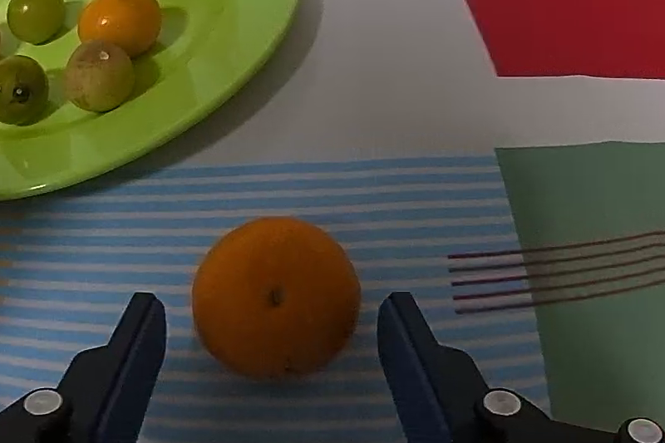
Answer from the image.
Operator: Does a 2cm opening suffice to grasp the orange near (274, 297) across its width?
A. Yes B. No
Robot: B. No
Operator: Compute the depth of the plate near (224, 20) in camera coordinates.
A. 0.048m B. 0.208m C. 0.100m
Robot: B. 0.208m
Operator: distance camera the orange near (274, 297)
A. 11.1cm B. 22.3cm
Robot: A. 11.1cm
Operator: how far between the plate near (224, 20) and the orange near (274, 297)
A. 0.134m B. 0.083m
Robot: A. 0.134m
